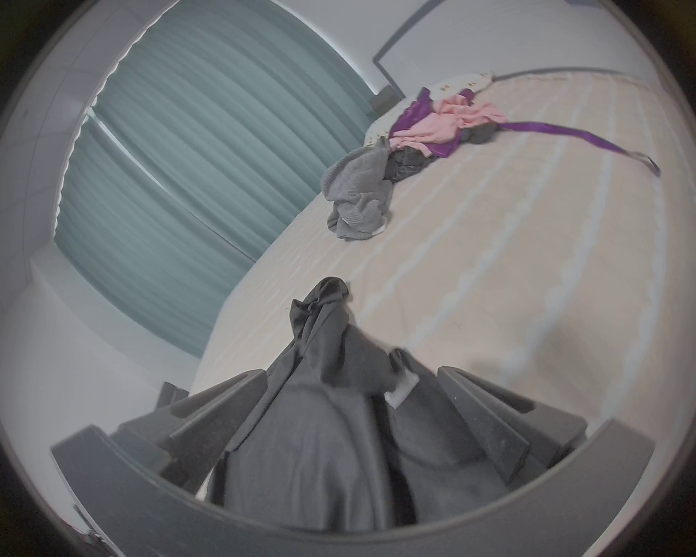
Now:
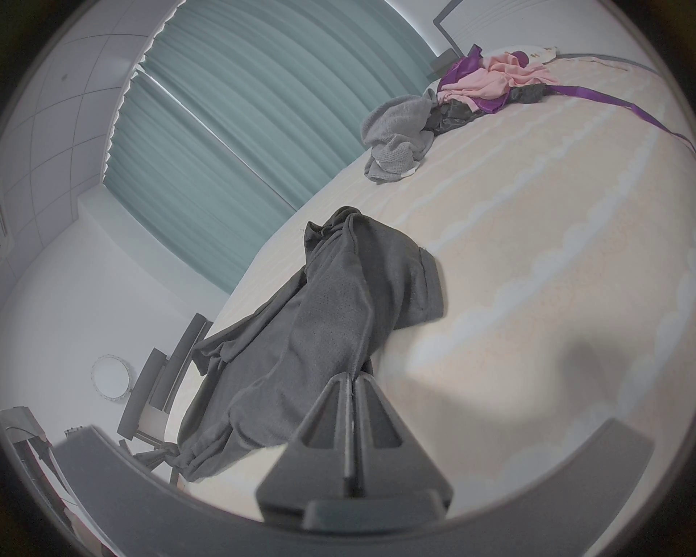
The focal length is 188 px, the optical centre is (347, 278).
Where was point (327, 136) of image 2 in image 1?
[276, 182]
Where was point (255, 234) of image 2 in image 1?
[214, 289]
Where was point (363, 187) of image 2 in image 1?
[331, 243]
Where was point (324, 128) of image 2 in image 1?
[274, 175]
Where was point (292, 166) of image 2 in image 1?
[245, 216]
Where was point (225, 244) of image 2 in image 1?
[184, 304]
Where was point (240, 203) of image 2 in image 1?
[195, 258]
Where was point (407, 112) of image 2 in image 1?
[367, 166]
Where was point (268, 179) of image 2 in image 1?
[222, 231]
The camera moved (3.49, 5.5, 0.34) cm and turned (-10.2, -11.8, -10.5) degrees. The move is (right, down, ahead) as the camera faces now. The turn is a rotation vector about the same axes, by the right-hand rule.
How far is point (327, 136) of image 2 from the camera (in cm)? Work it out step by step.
In image 1: (276, 182)
Lens distortion: too large to triangulate
Depth ≈ 121.9 cm
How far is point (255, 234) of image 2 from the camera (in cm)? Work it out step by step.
In image 1: (214, 289)
Lens distortion: too large to triangulate
Depth ≈ 177.8 cm
